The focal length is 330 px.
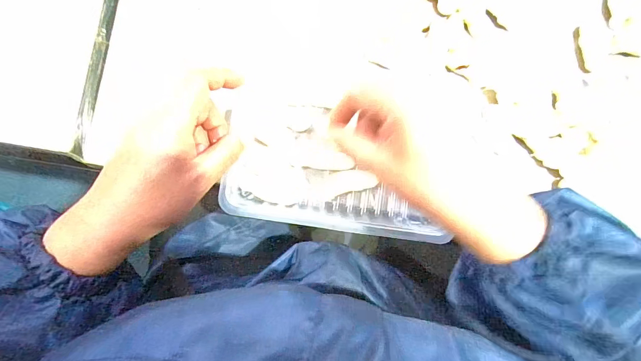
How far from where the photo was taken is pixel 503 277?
0.659 feet

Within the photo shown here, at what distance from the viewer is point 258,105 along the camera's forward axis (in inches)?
12.01

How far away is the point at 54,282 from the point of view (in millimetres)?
214

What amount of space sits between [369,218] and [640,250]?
0.594 ft

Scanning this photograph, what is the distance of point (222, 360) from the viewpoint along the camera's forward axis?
162mm

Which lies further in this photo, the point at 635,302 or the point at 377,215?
the point at 377,215

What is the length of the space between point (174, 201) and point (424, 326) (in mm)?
180

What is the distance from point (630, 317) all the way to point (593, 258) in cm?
3.3

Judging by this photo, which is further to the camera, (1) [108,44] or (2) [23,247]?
(1) [108,44]

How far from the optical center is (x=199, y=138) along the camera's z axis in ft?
0.95

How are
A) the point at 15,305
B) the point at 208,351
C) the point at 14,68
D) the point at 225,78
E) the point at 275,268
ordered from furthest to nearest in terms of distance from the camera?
the point at 14,68 → the point at 275,268 → the point at 225,78 → the point at 15,305 → the point at 208,351

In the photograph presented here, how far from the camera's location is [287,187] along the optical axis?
31.0 cm

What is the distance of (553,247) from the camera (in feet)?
0.63

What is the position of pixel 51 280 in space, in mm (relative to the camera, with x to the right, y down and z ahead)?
(-171, 64, 213)

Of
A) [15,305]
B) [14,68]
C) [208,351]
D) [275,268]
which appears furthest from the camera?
[14,68]

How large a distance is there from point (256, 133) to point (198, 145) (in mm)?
51

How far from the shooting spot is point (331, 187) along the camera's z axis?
0.31m

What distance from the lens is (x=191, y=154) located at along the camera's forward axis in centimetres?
24.7

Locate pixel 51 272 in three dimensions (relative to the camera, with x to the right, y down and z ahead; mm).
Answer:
(-171, 59, 213)

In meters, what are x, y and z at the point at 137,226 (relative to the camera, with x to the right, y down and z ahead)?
(-0.123, 0.031, 0.226)

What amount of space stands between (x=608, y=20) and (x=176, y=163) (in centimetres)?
44.7

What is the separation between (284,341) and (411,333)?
0.212ft

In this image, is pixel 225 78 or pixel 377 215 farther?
pixel 377 215
